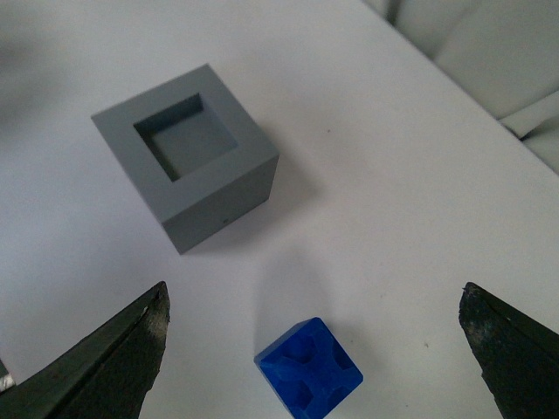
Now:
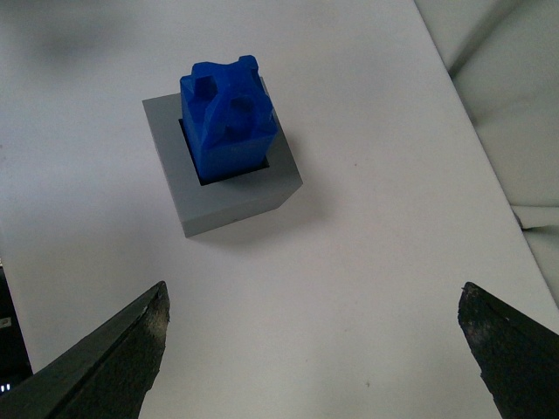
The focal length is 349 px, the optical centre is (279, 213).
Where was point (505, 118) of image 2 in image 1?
[457, 37]
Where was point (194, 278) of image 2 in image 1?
[204, 295]
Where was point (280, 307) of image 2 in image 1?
[305, 294]
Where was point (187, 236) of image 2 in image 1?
[181, 252]
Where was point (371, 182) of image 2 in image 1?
[351, 142]
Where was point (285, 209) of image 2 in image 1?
[274, 195]
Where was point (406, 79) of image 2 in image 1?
[349, 40]
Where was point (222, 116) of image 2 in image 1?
moved
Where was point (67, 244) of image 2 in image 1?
[60, 303]
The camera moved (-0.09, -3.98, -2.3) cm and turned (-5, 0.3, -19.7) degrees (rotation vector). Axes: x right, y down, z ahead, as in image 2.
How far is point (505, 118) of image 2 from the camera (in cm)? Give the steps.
In image 1: (457, 37)
Lens distortion: small
Corrected for the turn = (457, 37) rotated by (5, -0.3, 19.7) degrees = (518, 73)
Disparity in y = 73 - 118 = -45 px
Pixels from centre = 73 - 213 = -140 px
Depth = (focal length · move down - pixels from centre · move ahead) / disparity = (349 · (-3.98) - (-140) · (-2.3)) / (-45) = (-1389.02 - 322) / (-45) = -1711.02 / (-45) = 38.0 cm
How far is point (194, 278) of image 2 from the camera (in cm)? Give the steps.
In image 1: (204, 295)
Lens distortion: small
Corrected for the turn = (204, 295) rotated by (5, -0.3, 19.7) degrees = (185, 234)
Disparity in y = 234 - 278 = -44 px
Pixels from centre = 234 - 213 = 21 px
Depth = (focal length · move down - pixels from centre · move ahead) / disparity = (349 · (-3.98) - 21 · (-2.3)) / (-44) = (-1389.02 - (-48.3)) / (-44) = -1340.72 / (-44) = 30.5 cm
